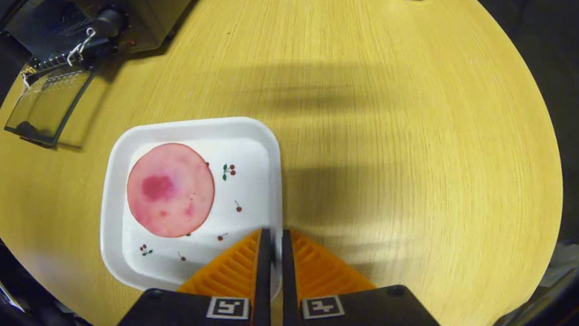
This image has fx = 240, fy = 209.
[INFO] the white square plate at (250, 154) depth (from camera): 18.0 cm
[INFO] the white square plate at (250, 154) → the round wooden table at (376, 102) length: 10.9 cm
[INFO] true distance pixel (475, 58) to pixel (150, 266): 38.6 cm
